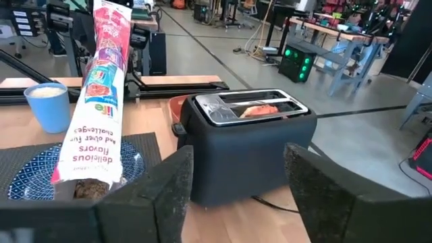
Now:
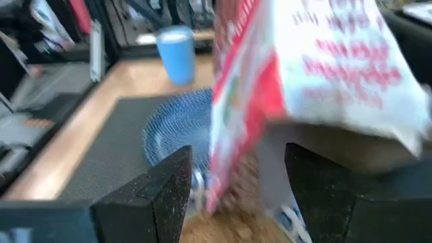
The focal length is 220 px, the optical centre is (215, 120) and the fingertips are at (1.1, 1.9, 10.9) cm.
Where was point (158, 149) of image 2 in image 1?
[26, 199]
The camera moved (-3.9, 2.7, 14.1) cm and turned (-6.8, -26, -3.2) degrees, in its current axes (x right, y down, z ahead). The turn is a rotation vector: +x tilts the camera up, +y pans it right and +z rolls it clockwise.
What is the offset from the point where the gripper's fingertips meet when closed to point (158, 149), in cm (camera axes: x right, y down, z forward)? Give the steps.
Match in image 1: (26, 199)
Lens distortion: small
Without the rotation = (26, 199) rotated by (6.8, 26, 3.2) degrees = (158, 151)
Parallax in y = 151 - 149 = 2 px, too small to triangulate
Depth ≈ 32.0 cm
Right of the camera = (x - centre x) * depth / focal length = (158 - 215) * 32.0 / 220 = -8.3 cm
Down from the camera = (y - centre y) * depth / focal length = (149 - 120) * 32.0 / 220 = 4.2 cm
From the fingertips = (right, down, depth) - fingertips = (-8.3, 4.2, 32.0) - (1.1, 1.9, 10.9) = (-9.4, 2.3, 21.1) cm
Between the fingers? no
